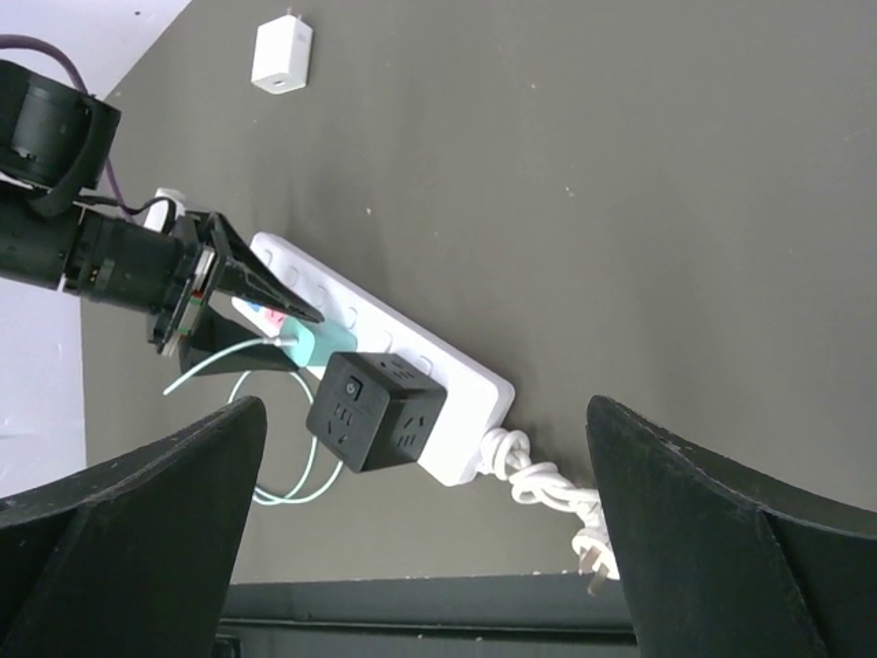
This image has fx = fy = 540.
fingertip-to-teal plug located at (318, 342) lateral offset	Left: 8.3 centimeters
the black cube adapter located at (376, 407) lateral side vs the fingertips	Left
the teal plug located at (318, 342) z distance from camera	39.1 centimeters
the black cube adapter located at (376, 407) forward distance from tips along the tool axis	9.5 centimeters
